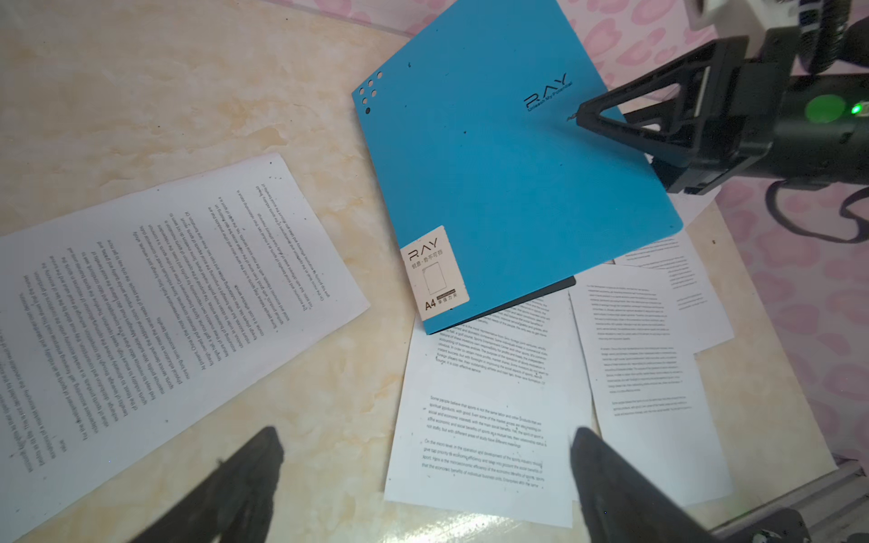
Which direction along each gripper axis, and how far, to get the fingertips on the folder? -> Right by 9.5 cm, up by 1.6 cm, forward by 21.8 cm
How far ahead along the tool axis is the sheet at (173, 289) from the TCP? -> 18.4 cm
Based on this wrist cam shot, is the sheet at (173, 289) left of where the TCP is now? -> Yes
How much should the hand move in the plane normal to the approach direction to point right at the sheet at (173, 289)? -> Left by 22.5 cm, down by 5.1 cm
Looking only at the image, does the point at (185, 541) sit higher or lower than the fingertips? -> Lower
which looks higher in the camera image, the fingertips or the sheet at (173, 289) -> The sheet at (173, 289)
